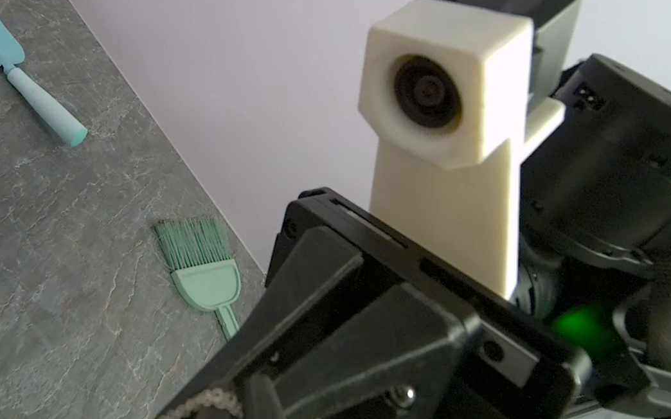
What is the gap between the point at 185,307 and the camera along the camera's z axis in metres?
0.481

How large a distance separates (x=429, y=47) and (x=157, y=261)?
1.479 feet

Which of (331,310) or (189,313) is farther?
(189,313)

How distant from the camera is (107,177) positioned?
465mm

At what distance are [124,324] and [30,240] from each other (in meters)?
0.116

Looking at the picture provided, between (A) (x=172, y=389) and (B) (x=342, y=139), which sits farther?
(B) (x=342, y=139)

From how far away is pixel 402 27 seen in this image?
0.097 meters

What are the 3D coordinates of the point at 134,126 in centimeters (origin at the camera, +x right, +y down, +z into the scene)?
(-27.9, -10.8, 55.4)

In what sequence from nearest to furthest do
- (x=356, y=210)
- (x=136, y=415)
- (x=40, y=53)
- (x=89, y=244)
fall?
(x=356, y=210) → (x=136, y=415) → (x=89, y=244) → (x=40, y=53)

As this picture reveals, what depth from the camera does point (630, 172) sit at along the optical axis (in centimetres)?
15.6

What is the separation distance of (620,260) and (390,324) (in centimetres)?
9.6

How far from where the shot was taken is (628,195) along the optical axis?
159mm

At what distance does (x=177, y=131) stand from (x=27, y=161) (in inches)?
11.76

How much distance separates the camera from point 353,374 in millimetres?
101

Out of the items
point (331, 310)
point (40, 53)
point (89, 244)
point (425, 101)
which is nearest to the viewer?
point (425, 101)

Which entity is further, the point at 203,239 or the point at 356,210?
the point at 203,239

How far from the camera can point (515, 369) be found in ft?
0.390

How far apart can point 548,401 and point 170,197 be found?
1.680ft

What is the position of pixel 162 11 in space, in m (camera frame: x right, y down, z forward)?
(-0.266, -0.288, 0.609)

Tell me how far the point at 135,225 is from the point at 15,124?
166mm

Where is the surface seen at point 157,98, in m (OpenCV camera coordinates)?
(-0.287, -0.167, 0.647)

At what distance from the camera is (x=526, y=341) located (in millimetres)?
122

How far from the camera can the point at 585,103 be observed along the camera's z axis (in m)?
0.160
